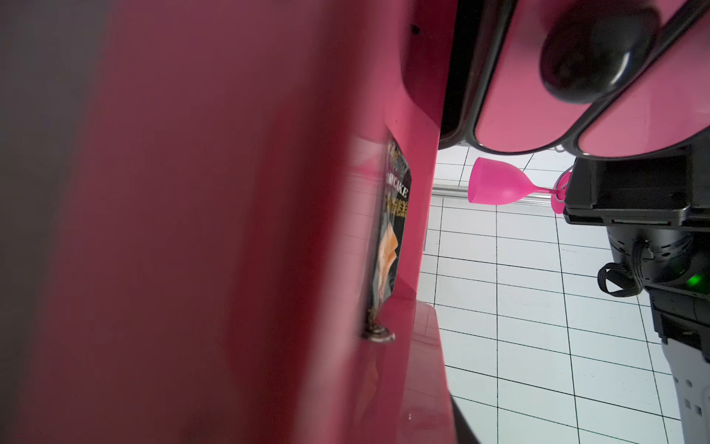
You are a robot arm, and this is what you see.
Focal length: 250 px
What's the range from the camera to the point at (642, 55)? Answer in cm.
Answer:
Approximately 8.3 centimeters.
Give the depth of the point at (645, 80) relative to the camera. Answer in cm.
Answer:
Approximately 10.2 centimeters.
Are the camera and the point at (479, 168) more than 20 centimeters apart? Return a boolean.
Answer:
True
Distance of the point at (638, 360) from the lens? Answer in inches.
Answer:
Approximately 23.4 inches.
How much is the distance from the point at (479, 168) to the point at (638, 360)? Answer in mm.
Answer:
Approximately 610 millimeters.
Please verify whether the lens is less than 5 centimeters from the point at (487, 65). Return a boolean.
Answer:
False
